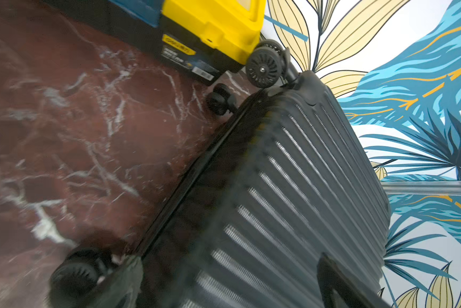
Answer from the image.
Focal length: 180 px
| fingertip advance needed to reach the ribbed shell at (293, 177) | 11.0 centimeters |
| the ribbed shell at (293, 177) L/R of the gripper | right |
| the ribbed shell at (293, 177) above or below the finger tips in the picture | above |
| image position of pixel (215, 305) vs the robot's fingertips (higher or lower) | lower |
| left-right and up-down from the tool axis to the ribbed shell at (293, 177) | 7.2 centimeters right, 2.1 centimeters down |
